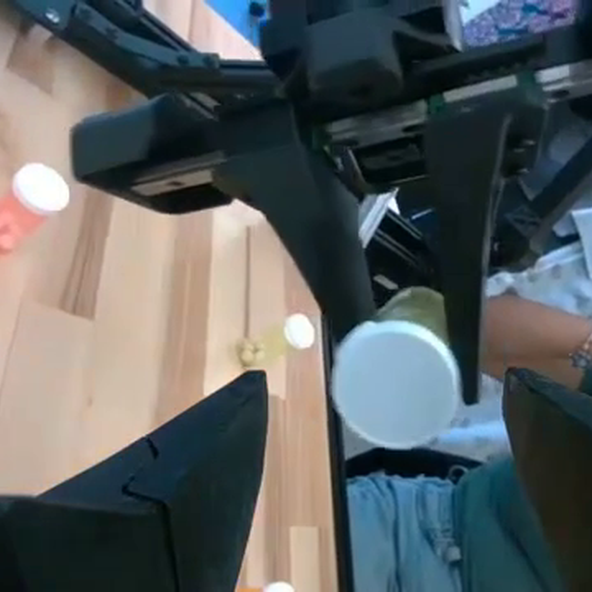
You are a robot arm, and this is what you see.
Question: what is distance of the white cap located at column 395, row 370 to the camera
Measure in m. A rough figure will do. Number only.
Answer: 0.11

Question: width of the white cap located at column 395, row 370? Measure in m. A rough figure will do. Number only.
Answer: 0.03

